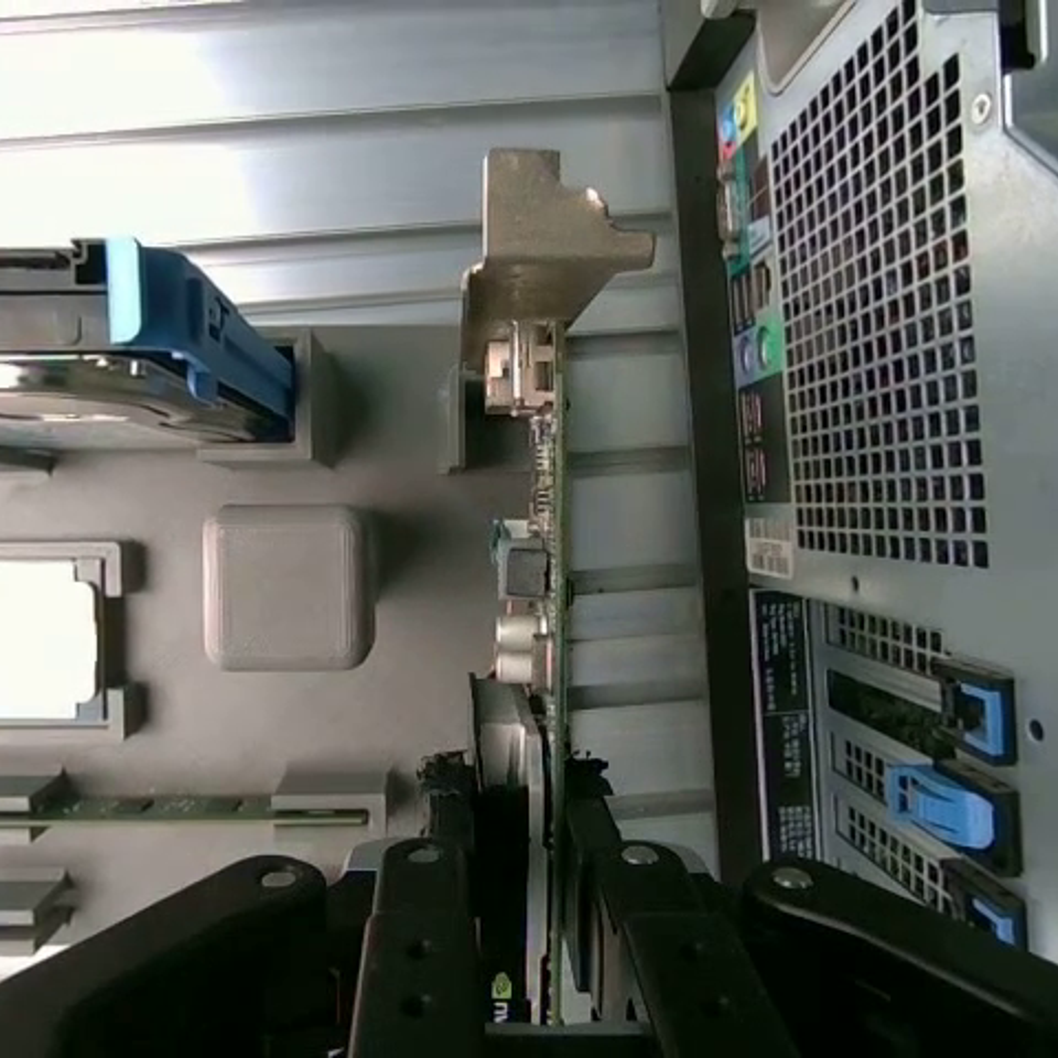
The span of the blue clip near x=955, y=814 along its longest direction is 2 cm.
